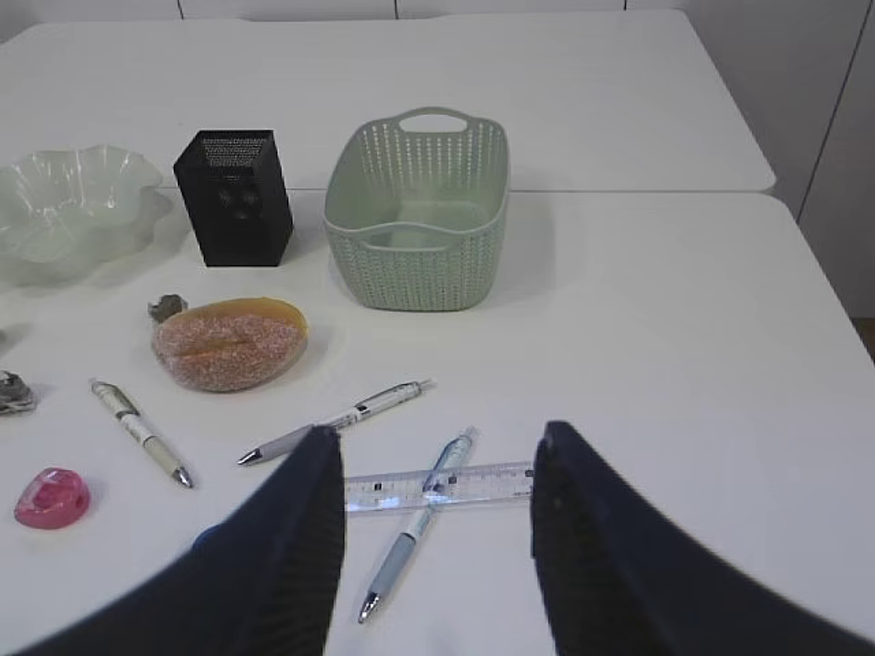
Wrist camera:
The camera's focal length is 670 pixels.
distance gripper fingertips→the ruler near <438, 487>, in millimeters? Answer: 330
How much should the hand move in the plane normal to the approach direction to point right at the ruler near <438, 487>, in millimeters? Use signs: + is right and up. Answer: 7, -217
